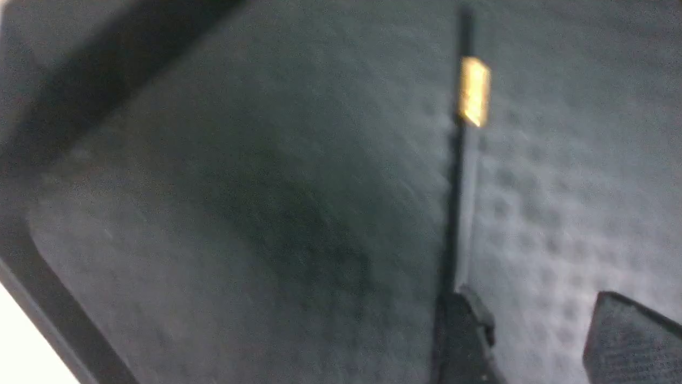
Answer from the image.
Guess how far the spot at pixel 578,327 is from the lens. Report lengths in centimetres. approx. 18.9 centimetres
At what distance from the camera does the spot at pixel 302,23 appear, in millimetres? approx. 187 millimetres
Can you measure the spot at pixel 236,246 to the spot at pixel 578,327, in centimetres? approx. 13.7 centimetres
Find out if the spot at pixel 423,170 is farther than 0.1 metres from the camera yes
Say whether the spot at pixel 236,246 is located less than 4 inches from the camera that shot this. no
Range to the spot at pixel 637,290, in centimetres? approx. 18.8 centimetres
